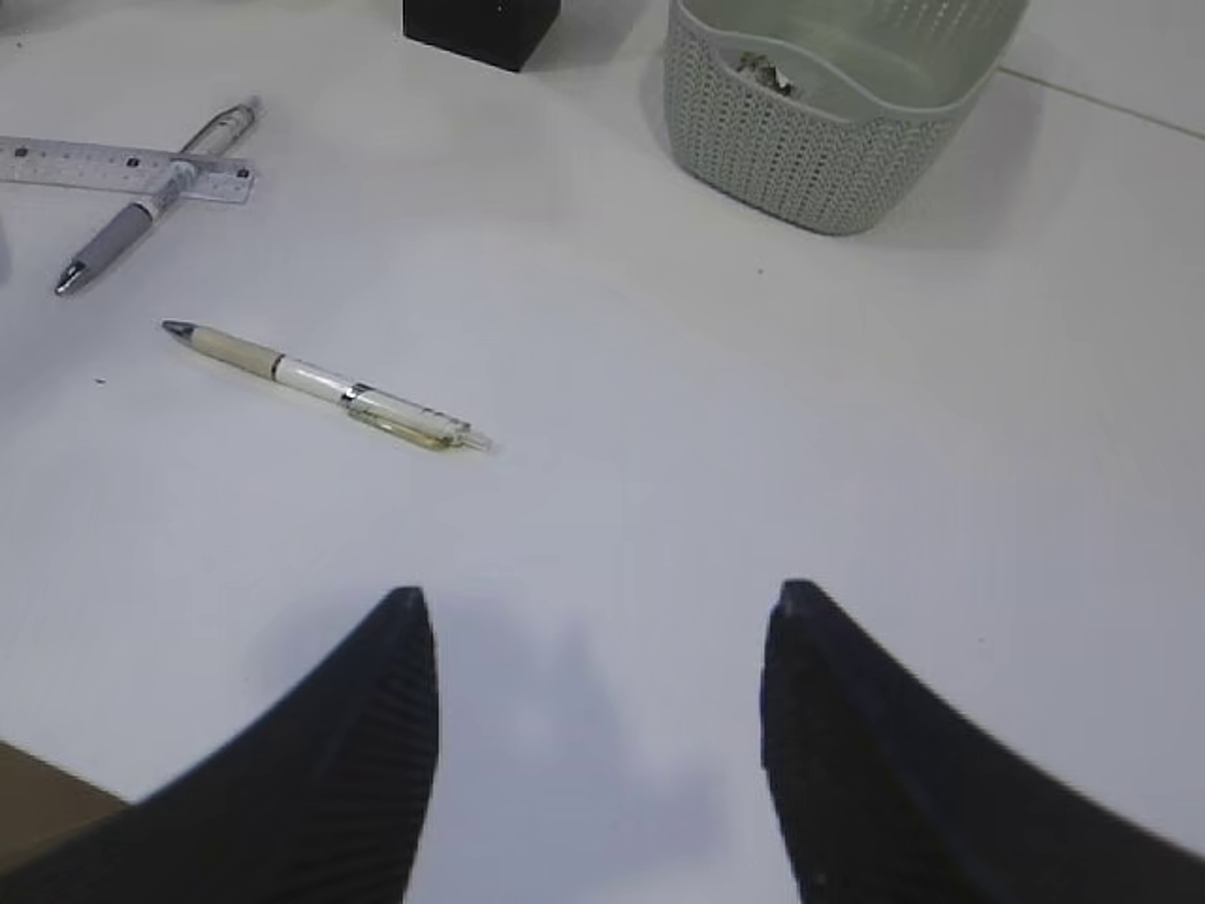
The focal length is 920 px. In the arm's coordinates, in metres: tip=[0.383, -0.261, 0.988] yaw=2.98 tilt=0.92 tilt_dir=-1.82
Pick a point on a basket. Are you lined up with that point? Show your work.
Basket: pixel (814, 108)
Spot straight below the gripper: (513, 796)
Offset right in the image ≈ 0.124 m
Offset up in the image ≈ 0.284 m
Image right, in the arm's axes = (cos(yaw), sin(yaw)) = (cos(2.98), sin(2.98)) = (-0.987, 0.161)
Image up, in the arm's axes = (-sin(yaw), cos(yaw)) = (-0.161, -0.987)
Move = offset right × image right + offset up × image up = 0.124 × (-0.987, 0.161) + 0.284 × (-0.161, -0.987) = (-0.168, -0.260) m
Target = tip + move = (0.383, -0.261) + (-0.168, -0.260) = (0.215, -0.521) m
Distance to move = √((-0.168)² + (-0.260)²) = 0.310 m
Lined up (within 0.02 m)? 0.310 ≥ 0.02, so no
